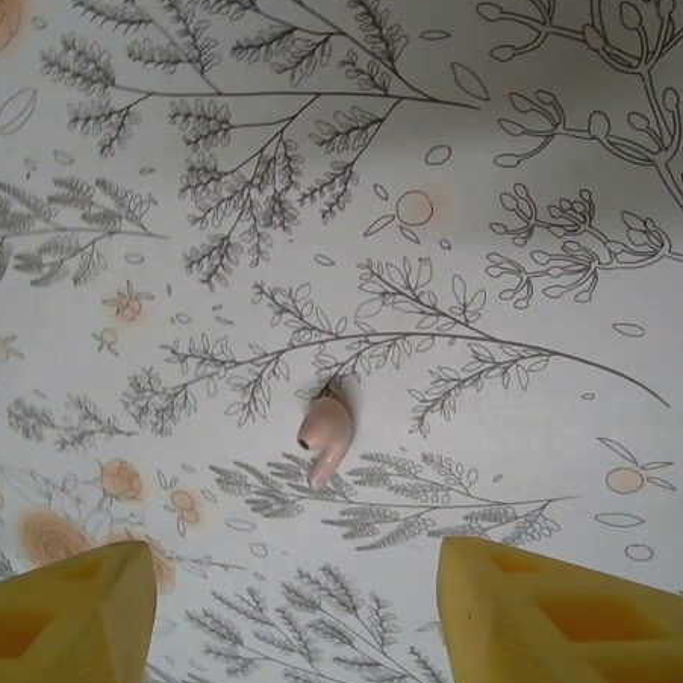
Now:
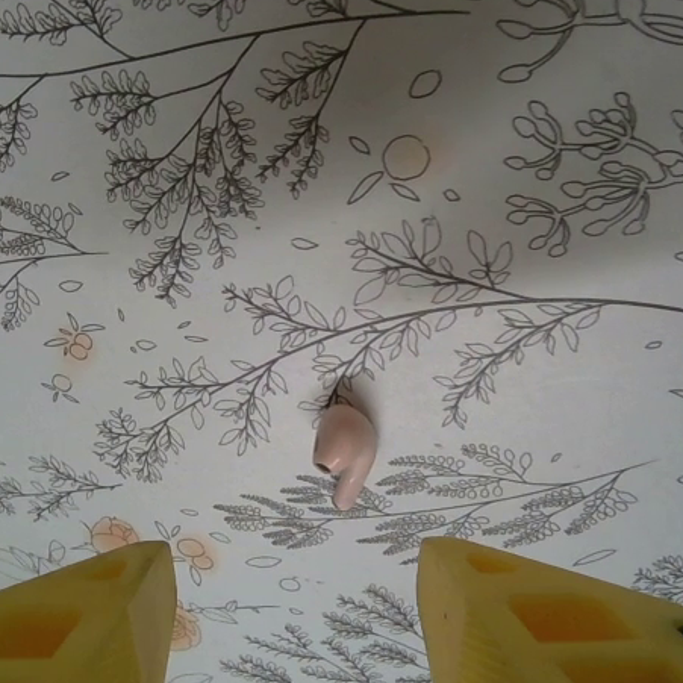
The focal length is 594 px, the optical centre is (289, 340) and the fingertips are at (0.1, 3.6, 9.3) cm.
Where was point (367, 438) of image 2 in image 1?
[345, 431]
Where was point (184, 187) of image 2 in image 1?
[239, 198]
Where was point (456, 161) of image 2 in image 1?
[453, 218]
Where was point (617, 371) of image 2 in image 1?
[556, 413]
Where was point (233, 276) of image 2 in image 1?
[264, 275]
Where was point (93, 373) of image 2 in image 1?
[135, 333]
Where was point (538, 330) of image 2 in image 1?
[497, 366]
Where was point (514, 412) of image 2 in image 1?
[468, 432]
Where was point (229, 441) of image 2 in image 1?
[233, 412]
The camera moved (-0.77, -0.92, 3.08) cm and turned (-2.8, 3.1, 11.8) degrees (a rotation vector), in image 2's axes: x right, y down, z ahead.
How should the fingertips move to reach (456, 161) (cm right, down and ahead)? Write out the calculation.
Same point in image 1: (453, 218)
Lens distortion: small
With the camera's turn undone = (453, 218) rotated by (2.8, -3.1, -11.8) degrees = (390, 161)
Disparity in x = 390 - 456 = -66 px
Pixels from centre = 390 - 289 = 101 px
Depth = (focal length * move right - pixels from centre * move ahead) / disparity = (594 * (-0.77) - 101 * 3.08) / (-66) = (-457.38 - 311.08) / (-66) = -768.46 / (-66) = 11.6 cm
Right of the camera = (x - centre x) * depth / focal length = (456 - 289) * 11.6 / 594 = 3.3 cm
Down from the camera = (y - centre y) * depth / focal length = (161 - 340) * 11.6 / 594 = -3.5 cm
From the fingertips = (right, down, depth) - fingertips = (3.3, -3.5, 11.6) - (0.1, 3.6, 9.3) = (3.2, -7.1, 2.3) cm
Between the fingers? no
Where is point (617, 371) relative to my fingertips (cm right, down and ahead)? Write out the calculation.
Same point in image 1: (556, 413)
Lens distortion: small
With the camera's turn undone = (556, 413) rotated by (2.8, -3.1, -11.8) degrees = (524, 331)
Disparity in x = 524 - 617 = -93 px
Pixels from centre = 524 - 289 = 235 px
Depth = (focal length * move right - pixels from centre * move ahead) / disparity = (594 * (-0.77) - 235 * 3.08) / (-93) = (-457.38 - 723.8) / (-93) = -1181.18 / (-93) = 12.7 cm
Right of the camera = (x - centre x) * depth / focal length = (617 - 289) * 12.7 / 594 = 7.0 cm
Down from the camera = (y - centre y) * depth / focal length = (371 - 340) * 12.7 / 594 = 0.7 cm
From the fingertips = (right, down, depth) - fingertips = (7.0, 0.7, 12.7) - (0.1, 3.6, 9.3) = (6.9, -2.9, 3.4) cm
Between the fingers? no
